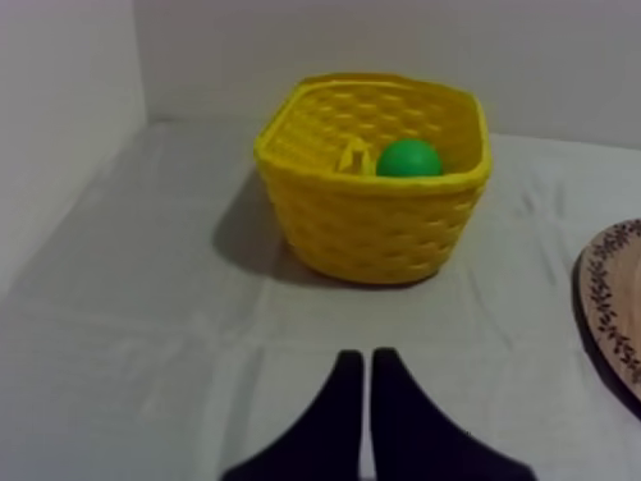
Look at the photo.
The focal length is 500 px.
Tell me how far it is between the basket at column 367, row 230 and pixel column 151, row 388. Measure in mm. 203
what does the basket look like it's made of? Probably molded plastic.
Determine whether the green fruit at column 408, row 160 is located at a distance greater than 640 mm from the camera. no
Along the viewing direction, how far away is the basket at column 367, row 230, in mm? 374
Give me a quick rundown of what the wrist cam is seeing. A yellow basket with a woven texture sits on a white surface, holding a round green object and a small yellow item. Part of a round brown board with a dark patterned border shows at the right edge. The dark gripper fingers are at the bottom of the view.
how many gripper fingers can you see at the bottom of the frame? Two gripper fingers are visible.
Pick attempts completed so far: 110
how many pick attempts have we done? 110 pick attempts have been completed so far.
